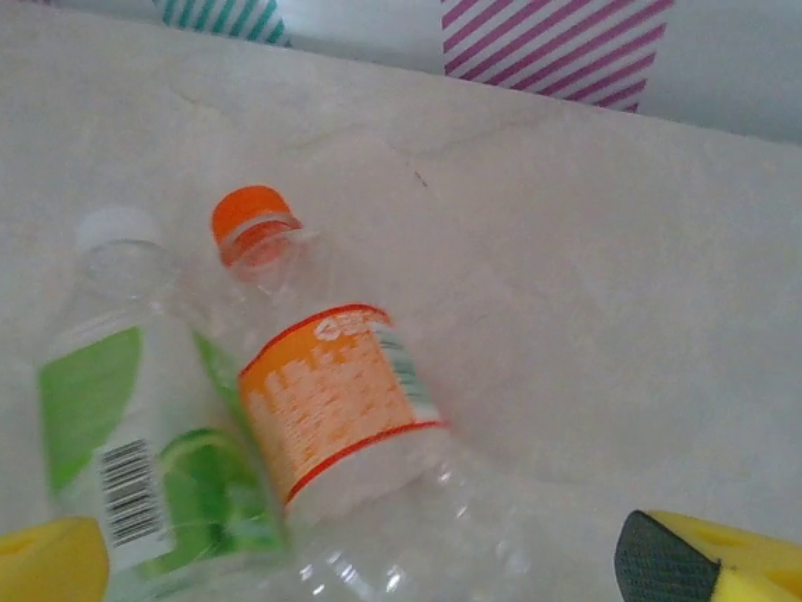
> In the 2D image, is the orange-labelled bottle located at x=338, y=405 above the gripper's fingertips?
yes
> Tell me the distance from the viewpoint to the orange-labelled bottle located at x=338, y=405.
~14.1 cm
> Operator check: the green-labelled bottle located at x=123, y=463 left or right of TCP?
left
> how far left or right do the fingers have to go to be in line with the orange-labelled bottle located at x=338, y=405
left 0.5 cm
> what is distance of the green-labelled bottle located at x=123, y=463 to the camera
~14.8 cm
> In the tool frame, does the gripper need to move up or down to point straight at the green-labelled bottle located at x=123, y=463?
down
